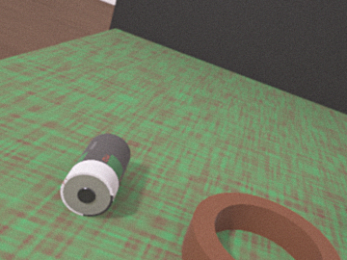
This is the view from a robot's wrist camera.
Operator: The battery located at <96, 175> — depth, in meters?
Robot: 0.257 m.
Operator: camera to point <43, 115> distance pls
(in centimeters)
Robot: 38.2 cm.
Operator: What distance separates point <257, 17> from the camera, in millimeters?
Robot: 716 mm.
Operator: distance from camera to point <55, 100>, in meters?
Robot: 0.417 m.
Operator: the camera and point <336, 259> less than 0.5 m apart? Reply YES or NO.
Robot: YES.
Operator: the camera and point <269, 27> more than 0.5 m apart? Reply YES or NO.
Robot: YES.
